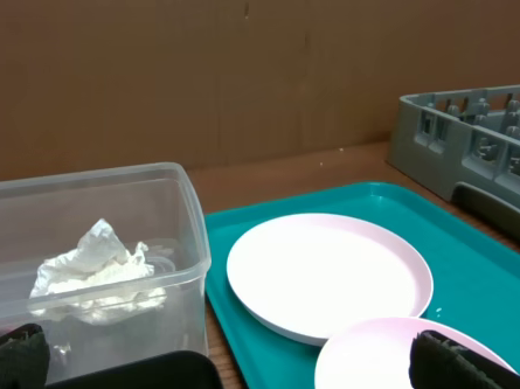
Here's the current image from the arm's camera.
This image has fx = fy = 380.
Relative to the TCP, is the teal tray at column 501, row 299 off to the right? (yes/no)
Yes
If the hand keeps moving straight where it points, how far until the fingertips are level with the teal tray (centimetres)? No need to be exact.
Approx. 20 centimetres
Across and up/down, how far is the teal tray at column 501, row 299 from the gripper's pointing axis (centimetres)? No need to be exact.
24 centimetres to the right, 15 centimetres down
